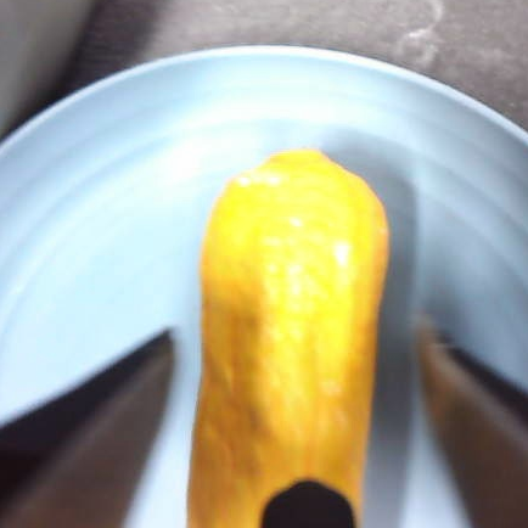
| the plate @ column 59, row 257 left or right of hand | left |
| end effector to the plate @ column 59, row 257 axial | 3 cm |
